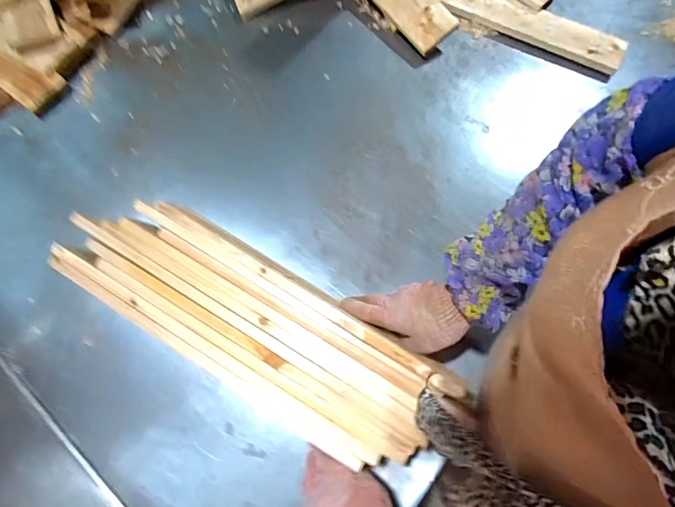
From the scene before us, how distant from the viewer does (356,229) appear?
0.634 metres

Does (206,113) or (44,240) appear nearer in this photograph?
(44,240)

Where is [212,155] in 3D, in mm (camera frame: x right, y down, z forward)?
(-213, -167, 679)

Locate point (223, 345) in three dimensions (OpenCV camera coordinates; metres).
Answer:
(-0.142, 0.114, 0.496)

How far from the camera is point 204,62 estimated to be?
732 mm

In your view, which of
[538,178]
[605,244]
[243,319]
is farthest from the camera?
[243,319]

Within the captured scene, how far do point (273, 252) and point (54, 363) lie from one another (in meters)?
0.337

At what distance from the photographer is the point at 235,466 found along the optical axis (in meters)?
0.522

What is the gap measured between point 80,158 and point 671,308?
0.789 m

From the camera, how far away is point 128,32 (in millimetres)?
745

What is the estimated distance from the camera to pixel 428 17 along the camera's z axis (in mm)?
711

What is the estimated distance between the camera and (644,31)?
2.393ft

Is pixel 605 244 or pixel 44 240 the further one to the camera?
pixel 44 240

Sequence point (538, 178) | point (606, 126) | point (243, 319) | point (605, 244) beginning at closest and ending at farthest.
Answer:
point (605, 244), point (606, 126), point (538, 178), point (243, 319)

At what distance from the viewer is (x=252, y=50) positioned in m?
0.753

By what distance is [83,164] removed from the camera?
0.673 meters

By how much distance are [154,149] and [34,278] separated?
0.272m

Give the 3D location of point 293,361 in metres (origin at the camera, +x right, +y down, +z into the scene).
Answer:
(-0.055, 0.134, 0.492)

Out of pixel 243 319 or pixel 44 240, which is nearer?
pixel 243 319

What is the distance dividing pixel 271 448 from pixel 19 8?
2.671ft

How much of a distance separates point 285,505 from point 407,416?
20.1 cm

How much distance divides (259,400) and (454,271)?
0.899ft

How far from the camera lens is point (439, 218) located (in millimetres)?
635
